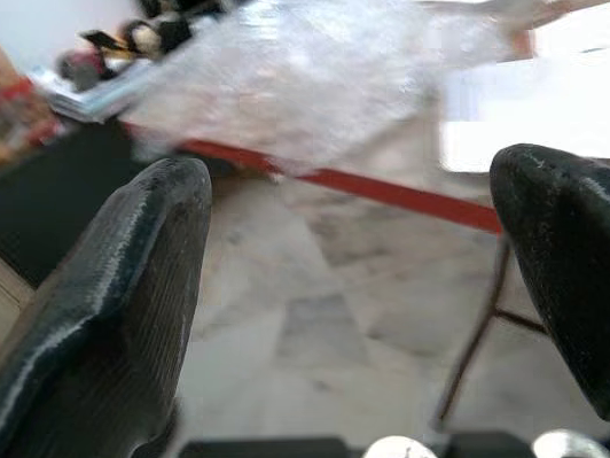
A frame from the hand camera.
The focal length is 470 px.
quick q: the spot at 429,452 under 0.04 m from the cam? (yes/no)

No.

For my depth test, please say which of the spot at 519,319 and the spot at 164,419 is the farther object.

spot at 519,319

Out of the spot at 560,168 and the spot at 260,107, which one is the farther away?

spot at 260,107

Checking: how far is the spot at 448,23 from my camera right now (metres)? A rough figure will do. Digits only.

0.29

the depth at the spot at 497,30 (metres)? A rough figure will do. Digits only.

0.27

